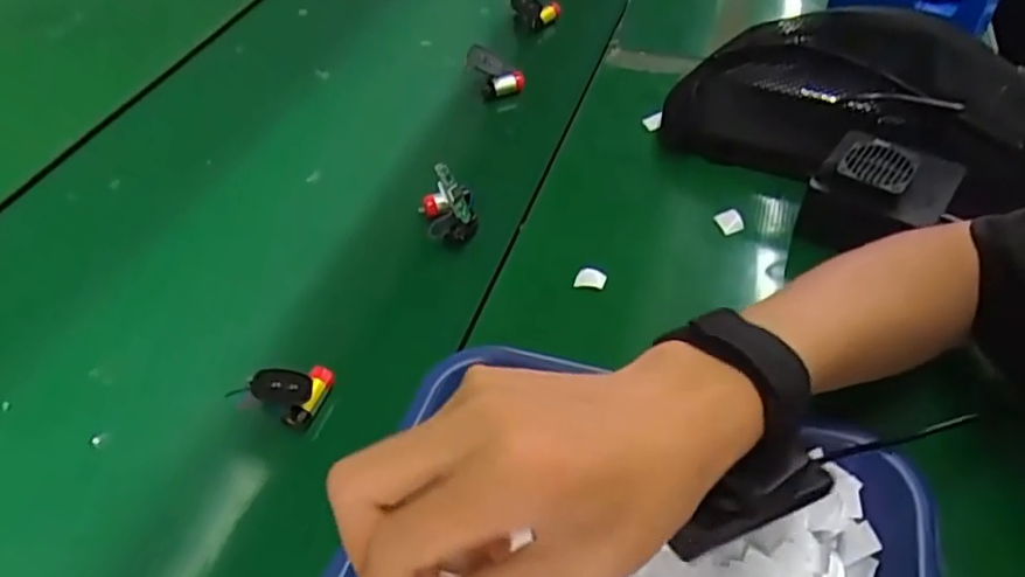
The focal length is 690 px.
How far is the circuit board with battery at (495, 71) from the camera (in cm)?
60.7
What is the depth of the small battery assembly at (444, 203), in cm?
48.7
